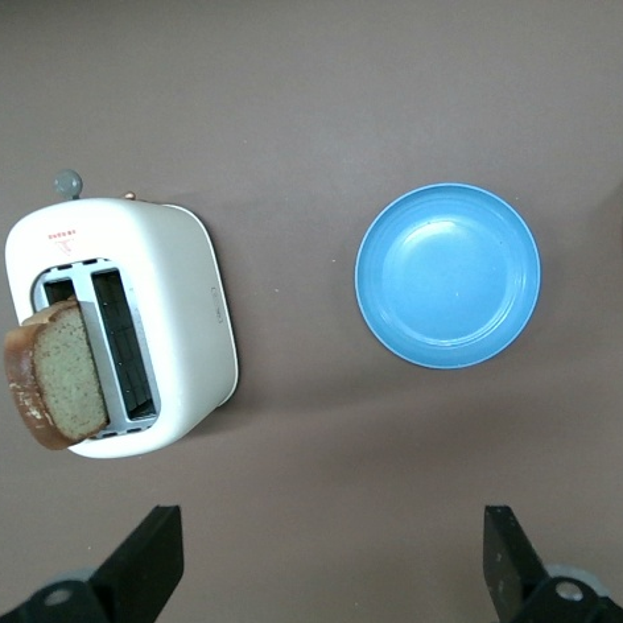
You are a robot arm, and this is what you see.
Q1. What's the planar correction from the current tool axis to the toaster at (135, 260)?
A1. 7.1 in left, 3.5 in up.

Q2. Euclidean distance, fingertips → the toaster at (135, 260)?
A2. About 13.0 in.

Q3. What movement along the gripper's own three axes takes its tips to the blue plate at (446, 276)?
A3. 3.8 in right, 3.0 in up, 16.2 in forward.

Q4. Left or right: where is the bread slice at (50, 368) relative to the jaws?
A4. Left.

